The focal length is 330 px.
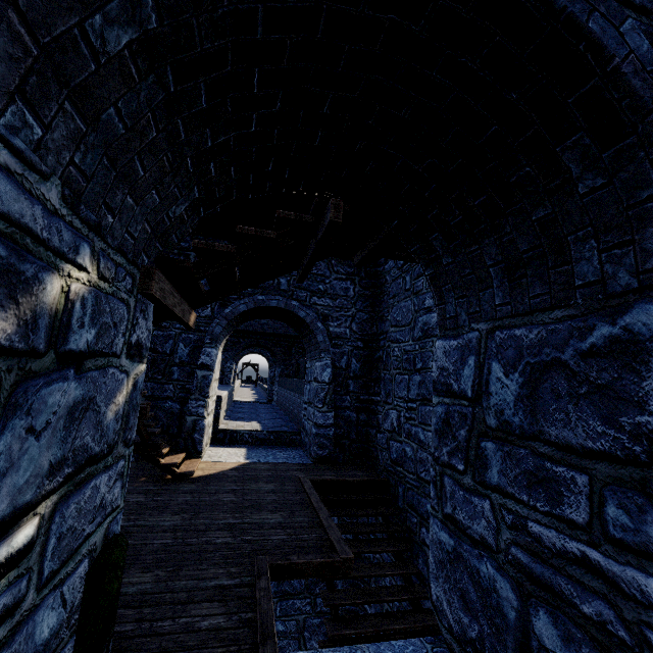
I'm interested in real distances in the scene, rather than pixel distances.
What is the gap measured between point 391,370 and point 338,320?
2199 mm

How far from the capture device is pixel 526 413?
2.29 metres

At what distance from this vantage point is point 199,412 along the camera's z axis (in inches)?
317

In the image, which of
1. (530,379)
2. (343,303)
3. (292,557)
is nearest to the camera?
(530,379)

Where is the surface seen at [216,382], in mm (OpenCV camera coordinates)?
(-3304, 1675, 9836)

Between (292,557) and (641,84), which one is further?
(292,557)

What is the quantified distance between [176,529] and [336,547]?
7.41 ft

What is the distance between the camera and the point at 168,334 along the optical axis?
8383 millimetres

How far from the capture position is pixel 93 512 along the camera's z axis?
206 centimetres

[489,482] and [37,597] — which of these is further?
[489,482]

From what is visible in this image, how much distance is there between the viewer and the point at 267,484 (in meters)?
6.76

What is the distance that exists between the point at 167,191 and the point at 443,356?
2.83 metres

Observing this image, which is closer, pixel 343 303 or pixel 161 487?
pixel 161 487

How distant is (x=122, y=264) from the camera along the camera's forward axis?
2.10 meters

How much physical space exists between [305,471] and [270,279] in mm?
5596

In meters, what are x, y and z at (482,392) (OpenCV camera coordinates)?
(1.31, 0.55, 2.74)

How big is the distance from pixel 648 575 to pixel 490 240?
215 centimetres

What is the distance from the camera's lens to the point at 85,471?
1.89m

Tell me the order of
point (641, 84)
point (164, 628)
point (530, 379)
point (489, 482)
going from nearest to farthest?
1. point (641, 84)
2. point (530, 379)
3. point (489, 482)
4. point (164, 628)

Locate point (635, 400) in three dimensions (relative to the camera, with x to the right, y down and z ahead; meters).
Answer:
(1.57, 0.38, 1.67)

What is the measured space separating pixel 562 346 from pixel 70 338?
2792 millimetres

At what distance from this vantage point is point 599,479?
5.87 feet

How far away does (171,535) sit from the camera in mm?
4402
